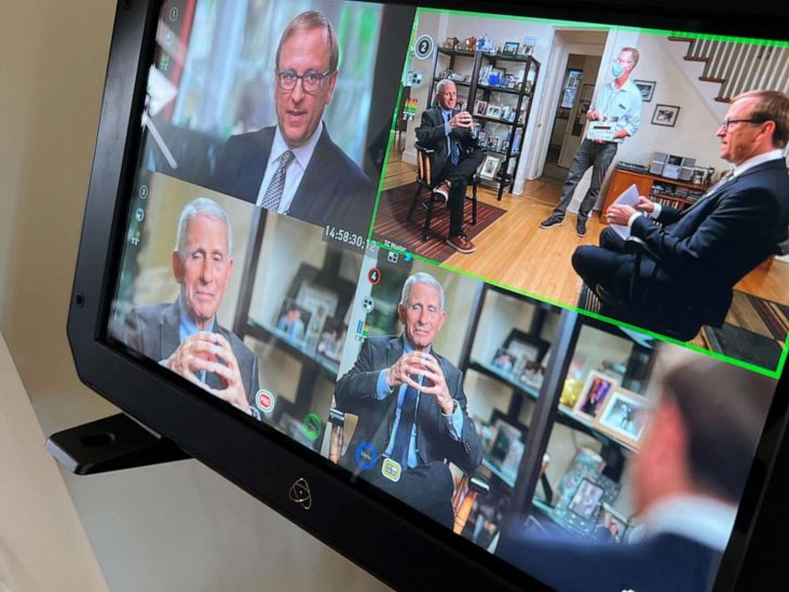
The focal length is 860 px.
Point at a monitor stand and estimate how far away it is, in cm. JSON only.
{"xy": [111, 446], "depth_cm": 59.7}
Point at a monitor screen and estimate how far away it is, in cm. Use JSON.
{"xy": [494, 263], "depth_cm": 41.7}
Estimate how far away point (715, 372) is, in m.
0.36
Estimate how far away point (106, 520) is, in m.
0.76
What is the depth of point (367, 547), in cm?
46.5
